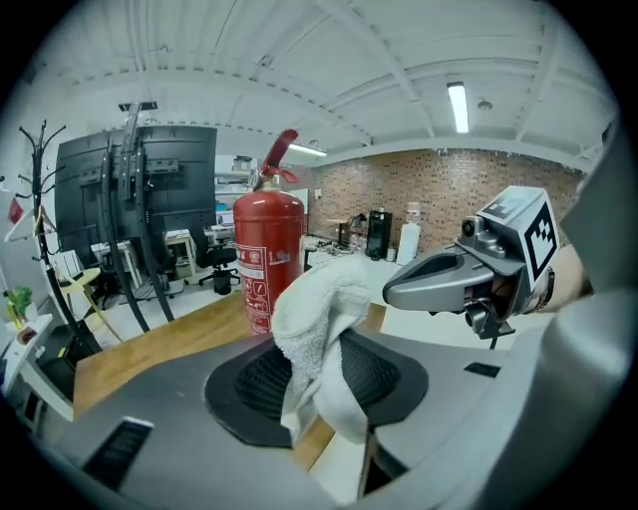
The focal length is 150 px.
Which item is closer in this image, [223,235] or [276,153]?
[276,153]

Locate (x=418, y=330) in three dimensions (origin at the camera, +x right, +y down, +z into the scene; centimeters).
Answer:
(101.7, 78.3, 119.7)

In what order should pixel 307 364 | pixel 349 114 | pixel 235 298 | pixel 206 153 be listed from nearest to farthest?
pixel 307 364
pixel 235 298
pixel 206 153
pixel 349 114

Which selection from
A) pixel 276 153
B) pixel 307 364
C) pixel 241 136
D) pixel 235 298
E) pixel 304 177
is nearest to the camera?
pixel 307 364

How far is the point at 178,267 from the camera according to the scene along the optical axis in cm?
196.3

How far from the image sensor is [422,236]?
2747mm

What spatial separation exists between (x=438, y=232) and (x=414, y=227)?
54.3cm

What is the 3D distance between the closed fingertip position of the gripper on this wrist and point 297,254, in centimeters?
15.5

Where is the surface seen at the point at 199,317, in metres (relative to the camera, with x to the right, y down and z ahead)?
(-0.412, 0.244, 0.443)

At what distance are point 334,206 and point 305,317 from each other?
14.427 ft

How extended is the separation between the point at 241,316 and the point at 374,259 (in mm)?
3103

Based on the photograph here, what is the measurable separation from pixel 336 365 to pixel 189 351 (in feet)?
1.565

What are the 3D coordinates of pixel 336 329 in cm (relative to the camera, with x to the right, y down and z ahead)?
(1.4, 5.1, 8.9)

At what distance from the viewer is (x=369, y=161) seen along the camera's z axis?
3.268 meters

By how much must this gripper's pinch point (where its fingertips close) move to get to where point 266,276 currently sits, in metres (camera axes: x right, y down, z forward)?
(-0.083, -0.012, 0.122)

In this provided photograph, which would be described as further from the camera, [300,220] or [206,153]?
[206,153]

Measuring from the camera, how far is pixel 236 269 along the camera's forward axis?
235.7cm

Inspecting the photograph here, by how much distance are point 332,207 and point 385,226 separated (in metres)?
1.746

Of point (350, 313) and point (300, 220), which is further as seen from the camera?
point (300, 220)

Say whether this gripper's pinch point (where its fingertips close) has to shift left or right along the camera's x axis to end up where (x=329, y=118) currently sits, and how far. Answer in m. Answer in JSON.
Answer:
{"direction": "right", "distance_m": 0.278}

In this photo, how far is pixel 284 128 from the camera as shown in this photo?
109.29 inches

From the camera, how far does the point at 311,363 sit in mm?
81

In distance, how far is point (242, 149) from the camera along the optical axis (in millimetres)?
2958

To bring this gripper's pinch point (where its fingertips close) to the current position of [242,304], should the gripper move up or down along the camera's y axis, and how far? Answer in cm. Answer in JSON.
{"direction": "down", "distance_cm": 16.3}

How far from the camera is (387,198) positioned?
123.84 inches

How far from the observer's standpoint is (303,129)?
9.315ft

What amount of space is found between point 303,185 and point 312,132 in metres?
2.088
